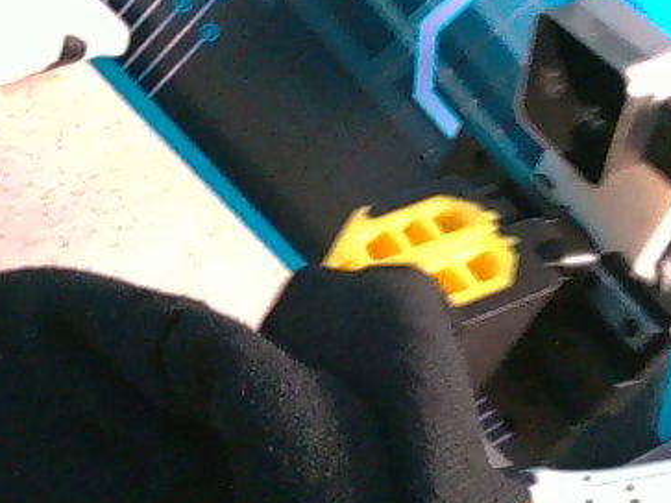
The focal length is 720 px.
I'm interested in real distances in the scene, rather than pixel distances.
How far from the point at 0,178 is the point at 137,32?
0.265 metres

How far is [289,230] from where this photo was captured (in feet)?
2.505

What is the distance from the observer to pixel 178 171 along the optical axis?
684mm

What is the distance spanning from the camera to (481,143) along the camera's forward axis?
9.58 inches

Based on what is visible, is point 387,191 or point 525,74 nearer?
point 525,74

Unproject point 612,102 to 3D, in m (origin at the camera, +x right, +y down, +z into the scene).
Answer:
(0.074, -0.040, 0.187)

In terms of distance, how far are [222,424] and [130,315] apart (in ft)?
0.088

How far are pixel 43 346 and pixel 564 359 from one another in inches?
6.68

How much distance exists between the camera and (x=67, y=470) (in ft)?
0.313

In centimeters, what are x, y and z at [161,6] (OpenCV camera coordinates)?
(-16.7, -23.6, 69.9)

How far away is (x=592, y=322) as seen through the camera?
222 millimetres

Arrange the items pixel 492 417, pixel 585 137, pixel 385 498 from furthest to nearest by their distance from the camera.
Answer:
1. pixel 492 417
2. pixel 585 137
3. pixel 385 498

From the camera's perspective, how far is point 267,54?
0.695 metres

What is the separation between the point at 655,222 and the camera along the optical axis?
0.208 metres

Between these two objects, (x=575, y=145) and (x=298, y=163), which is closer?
(x=575, y=145)

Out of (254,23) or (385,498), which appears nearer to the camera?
(385,498)

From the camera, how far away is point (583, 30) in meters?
0.190

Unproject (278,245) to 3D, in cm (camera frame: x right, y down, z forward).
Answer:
(-5.9, -0.7, 75.4)

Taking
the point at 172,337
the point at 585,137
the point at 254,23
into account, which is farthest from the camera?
the point at 254,23

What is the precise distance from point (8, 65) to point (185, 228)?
0.187 metres

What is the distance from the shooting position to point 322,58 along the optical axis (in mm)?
685

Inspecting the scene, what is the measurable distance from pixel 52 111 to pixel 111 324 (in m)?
0.555

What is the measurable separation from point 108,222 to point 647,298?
447mm
